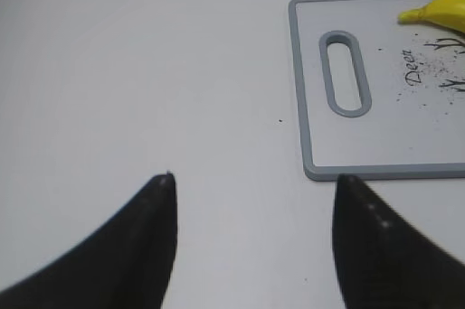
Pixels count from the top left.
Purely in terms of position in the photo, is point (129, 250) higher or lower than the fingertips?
Lower.
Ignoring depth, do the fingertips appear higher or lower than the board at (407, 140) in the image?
Lower.
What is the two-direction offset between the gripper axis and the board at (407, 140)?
134 millimetres to the right / 102 millimetres down.
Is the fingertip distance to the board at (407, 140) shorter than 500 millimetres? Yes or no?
Yes.
